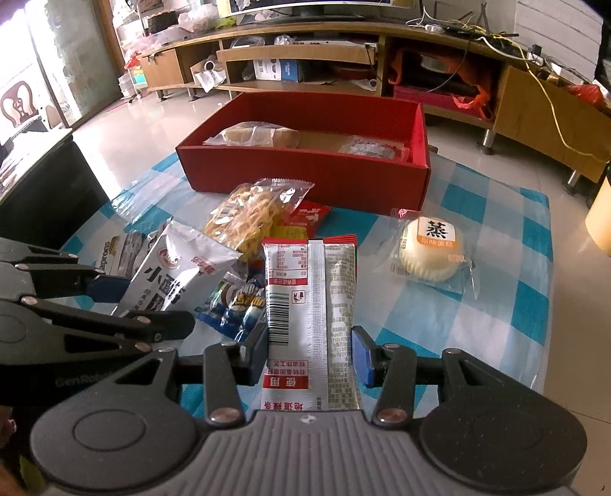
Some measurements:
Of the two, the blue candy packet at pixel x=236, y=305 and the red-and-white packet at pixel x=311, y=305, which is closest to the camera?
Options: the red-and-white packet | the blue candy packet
the red-and-white packet
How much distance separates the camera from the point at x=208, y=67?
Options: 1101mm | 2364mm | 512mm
1101mm
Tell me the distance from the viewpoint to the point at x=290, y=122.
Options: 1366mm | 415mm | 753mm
415mm
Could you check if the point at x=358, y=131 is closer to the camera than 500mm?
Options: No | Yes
Yes
